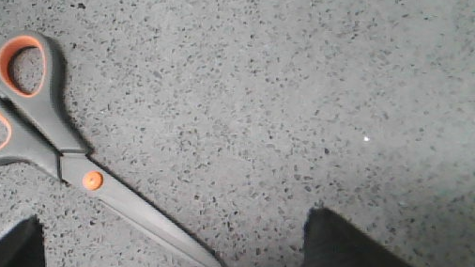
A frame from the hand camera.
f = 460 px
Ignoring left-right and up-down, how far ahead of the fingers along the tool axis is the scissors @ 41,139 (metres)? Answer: 0.136 metres
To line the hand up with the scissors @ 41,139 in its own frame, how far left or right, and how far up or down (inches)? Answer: left by 2.9 inches and down by 1.0 inches
